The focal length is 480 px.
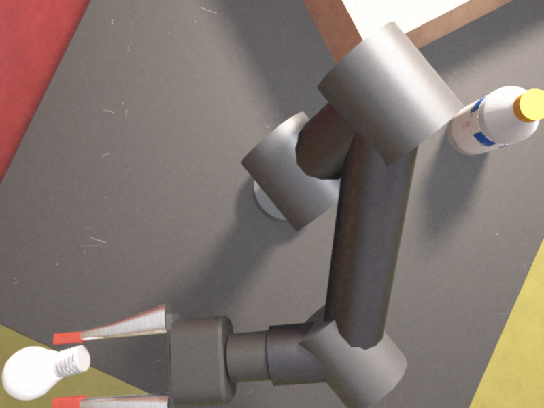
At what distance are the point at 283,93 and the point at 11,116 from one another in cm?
35.9

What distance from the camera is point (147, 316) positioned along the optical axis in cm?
45.0

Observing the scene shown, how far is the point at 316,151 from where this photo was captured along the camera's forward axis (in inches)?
14.08

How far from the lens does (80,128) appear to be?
59.0 centimetres

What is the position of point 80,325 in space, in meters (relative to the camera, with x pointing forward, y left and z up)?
(0.582, 0.233, -0.148)

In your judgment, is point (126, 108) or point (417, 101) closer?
point (417, 101)

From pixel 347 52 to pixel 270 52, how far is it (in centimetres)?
10.6

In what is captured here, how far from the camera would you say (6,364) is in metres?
0.456

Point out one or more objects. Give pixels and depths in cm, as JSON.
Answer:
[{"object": "bottle", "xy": [496, 120], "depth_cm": 49.1}, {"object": "bulb", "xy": [41, 370], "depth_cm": 45.1}]

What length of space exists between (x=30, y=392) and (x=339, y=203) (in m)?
0.340

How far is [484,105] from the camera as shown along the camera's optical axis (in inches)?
19.82

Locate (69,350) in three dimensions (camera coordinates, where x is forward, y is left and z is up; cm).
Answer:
(46.4, 19.7, -14.2)

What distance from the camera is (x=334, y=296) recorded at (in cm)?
38.9

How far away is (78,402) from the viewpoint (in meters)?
0.448

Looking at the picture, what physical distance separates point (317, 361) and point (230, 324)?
0.097 meters

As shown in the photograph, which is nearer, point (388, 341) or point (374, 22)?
point (388, 341)

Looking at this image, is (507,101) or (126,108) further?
(126,108)

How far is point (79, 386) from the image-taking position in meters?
1.178
